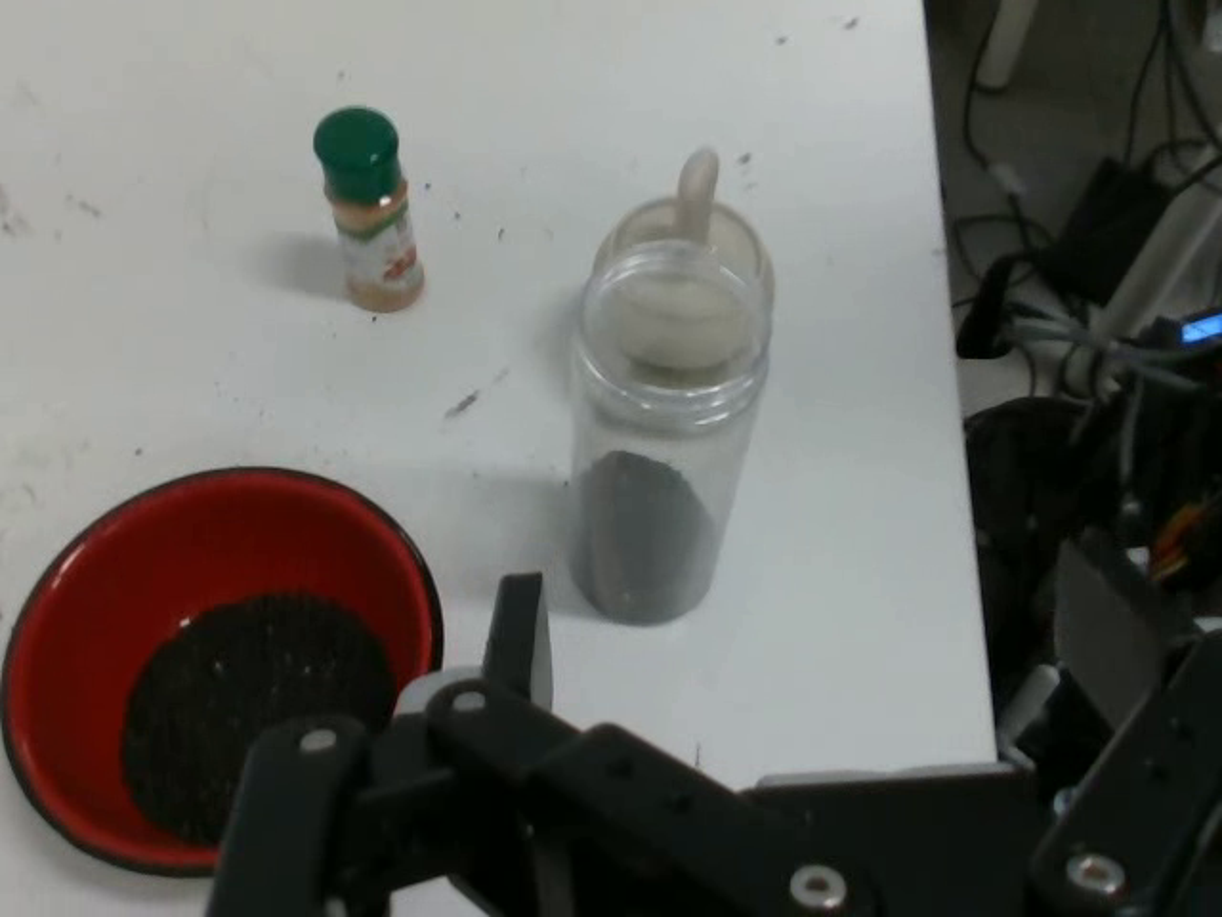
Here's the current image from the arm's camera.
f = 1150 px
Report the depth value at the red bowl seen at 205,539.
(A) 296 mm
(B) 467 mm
(B)
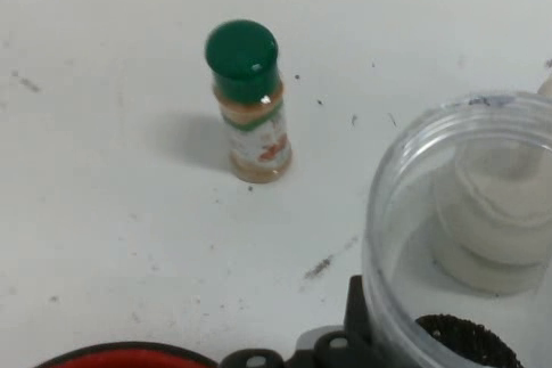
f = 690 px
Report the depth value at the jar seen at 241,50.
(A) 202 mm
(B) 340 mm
(B)
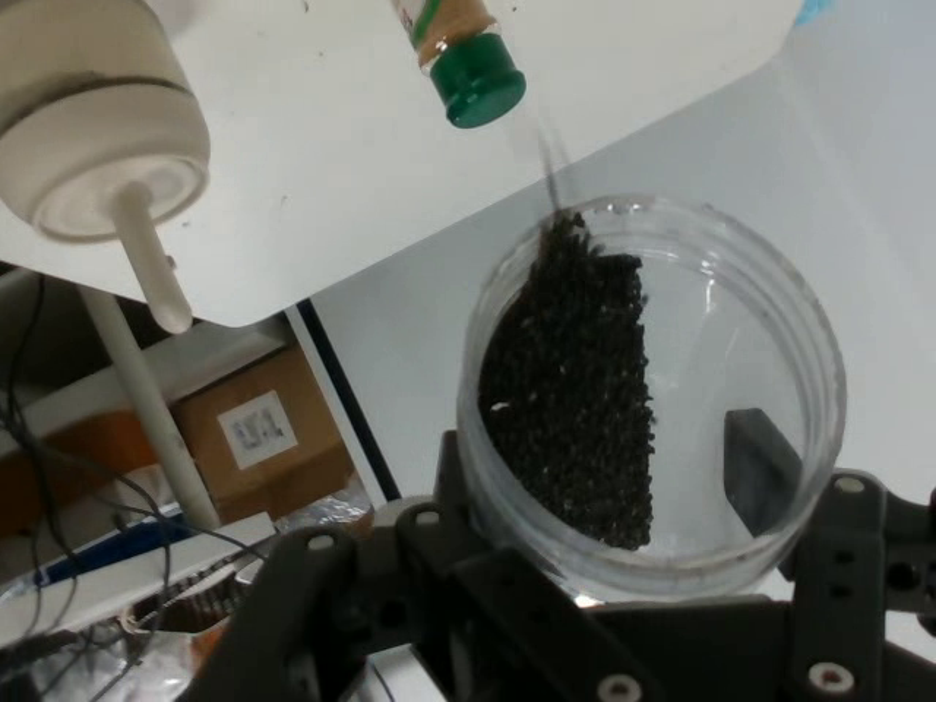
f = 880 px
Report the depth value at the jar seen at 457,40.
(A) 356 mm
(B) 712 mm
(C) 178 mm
(A)
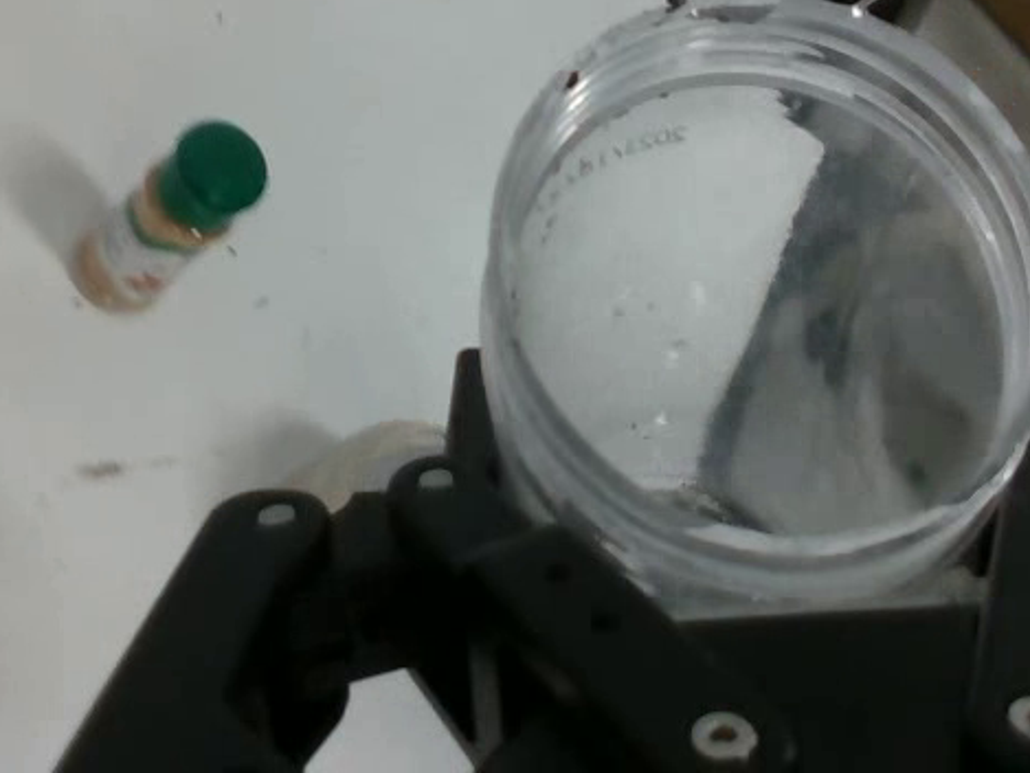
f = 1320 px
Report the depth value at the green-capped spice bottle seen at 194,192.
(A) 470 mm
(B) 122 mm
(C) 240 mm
(A)
